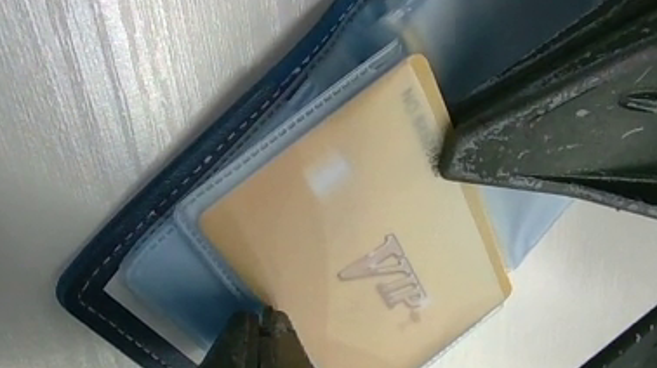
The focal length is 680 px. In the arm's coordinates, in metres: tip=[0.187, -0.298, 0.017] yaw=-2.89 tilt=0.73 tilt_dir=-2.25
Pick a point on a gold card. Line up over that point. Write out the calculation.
Gold card: pixel (348, 235)
Going straight down, the gripper lands at: (241, 313)
Offset right in the picture ≈ 0.020 m
Offset up in the picture ≈ 0.019 m
Picture right, in the arm's axes = (cos(yaw), sin(yaw)) = (cos(-2.89), sin(-2.89)) = (-0.969, -0.249)
Picture up, in the arm's axes = (-sin(yaw), cos(yaw)) = (0.249, -0.969)
Move = offset right * picture right + offset up * picture up = 0.020 * (-0.969, -0.249) + 0.019 * (0.249, -0.969) = (-0.015, -0.023) m
Target = tip + move = (0.187, -0.298) + (-0.015, -0.023) = (0.172, -0.321) m
Distance to move = sqrt((-0.015)^2 + (-0.023)^2) = 0.027 m
Lined up to begin with (within 0.02 m)? 0.027 >= 0.02, so no
